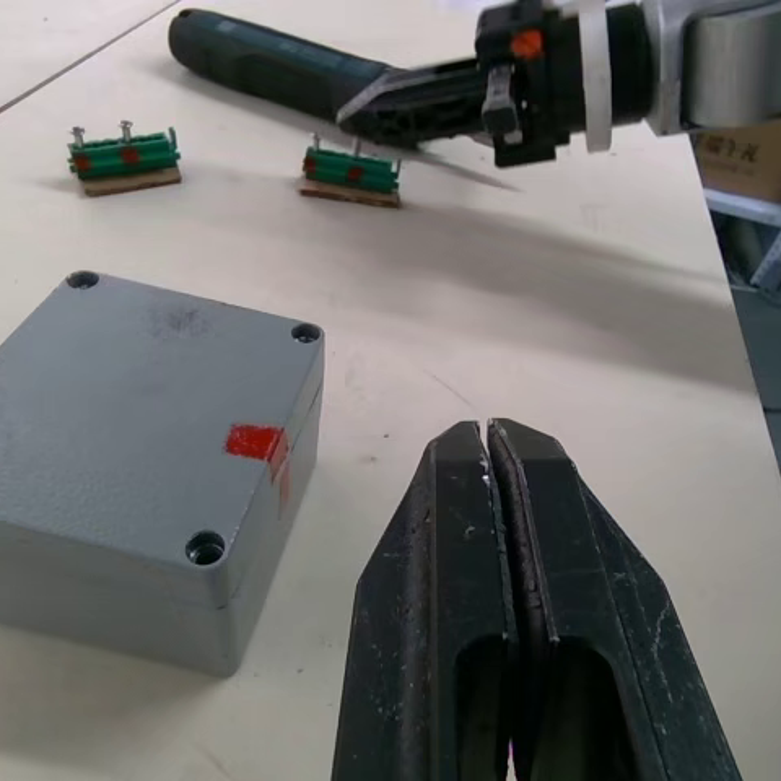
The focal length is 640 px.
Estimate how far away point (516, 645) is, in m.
0.06
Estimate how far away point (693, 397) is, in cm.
26.7
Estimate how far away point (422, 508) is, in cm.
7.3
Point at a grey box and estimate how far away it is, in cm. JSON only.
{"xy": [103, 488], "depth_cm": 12.9}
